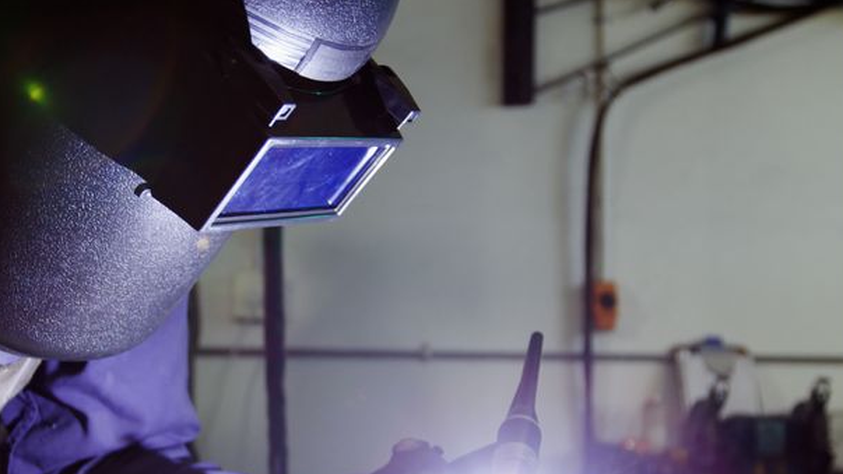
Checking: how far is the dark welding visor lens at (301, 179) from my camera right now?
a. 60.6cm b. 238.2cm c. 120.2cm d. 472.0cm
a
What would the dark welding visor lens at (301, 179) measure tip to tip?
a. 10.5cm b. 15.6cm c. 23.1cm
a
